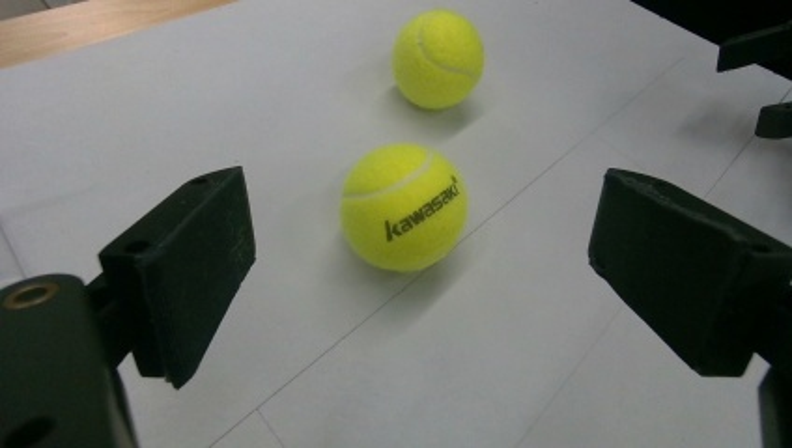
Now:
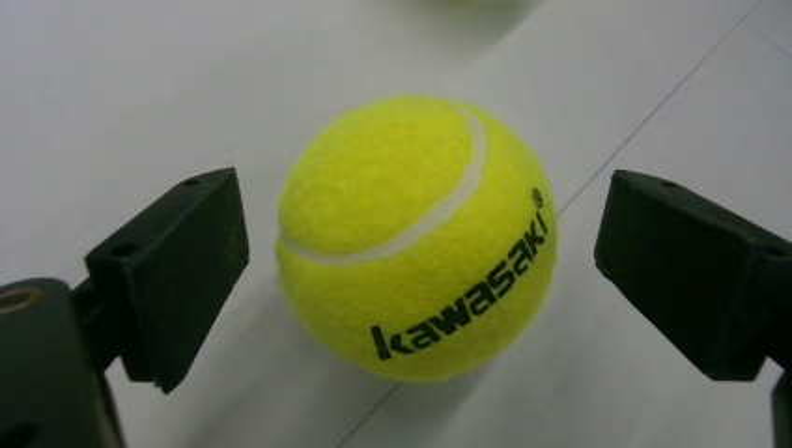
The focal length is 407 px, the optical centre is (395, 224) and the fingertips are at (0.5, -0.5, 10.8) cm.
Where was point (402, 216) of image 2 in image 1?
[399, 176]
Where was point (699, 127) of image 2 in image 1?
[567, 185]
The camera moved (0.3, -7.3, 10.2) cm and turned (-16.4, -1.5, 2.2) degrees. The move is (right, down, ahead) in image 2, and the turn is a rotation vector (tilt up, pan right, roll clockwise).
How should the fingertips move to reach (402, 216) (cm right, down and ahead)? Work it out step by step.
In image 1: (399, 176)
Lens distortion: small
Without the rotation = (399, 176) rotated by (16.4, 1.5, -2.2) degrees = (406, 50)
Parallax in y = 50 - 216 = -166 px
Pixels from centre = 50 - 224 = -174 px
Depth = (focal length × move down - pixels from centre × move ahead) / parallax = (407 × (-7.3) - (-174) × 10.2) / (-166) = (-2971.1 - (-1774.8)) / (-166) = -1196.3 / (-166) = 7.2 cm
Right of the camera = (x - centre x) × depth / focal length = (402 - 395) × 7.2 / 407 = 0.1 cm
Down from the camera = (y - centre y) × depth / focal length = (216 - 224) × 7.2 / 407 = -0.1 cm
From the fingertips = (right, down, depth) - fingertips = (0.1, -0.1, 7.2) - (0.5, -0.5, 10.8) = (-0.4, 0.4, -3.6) cm
If I closed now, would that point be between the fingertips? maybe
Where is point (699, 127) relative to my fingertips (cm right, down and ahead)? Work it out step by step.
In image 1: (567, 185)
Lens distortion: small
Without the rotation = (567, 185) rotated by (16.4, 1.5, -2.2) degrees = (589, 52)
Parallax in x = 589 - 699 = -110 px
Pixels from centre = 589 - 395 = 194 px
Depth = (focal length × move right - pixels from centre × move ahead) / parallax = (407 × 0.3 - 194 × 10.2) / (-110) = (122.1 - 1978.8) / (-110) = -1856.7 / (-110) = 16.9 cm
Right of the camera ≈ 12.8 cm
Down from the camera ≈ -4.1 cm
From the fingertips = (right, down, depth) - fingertips = (12.8, -4.1, 16.9) - (0.5, -0.5, 10.8) = (12.3, -3.6, 6.1) cm
If I closed now, would that point be between the fingertips? no
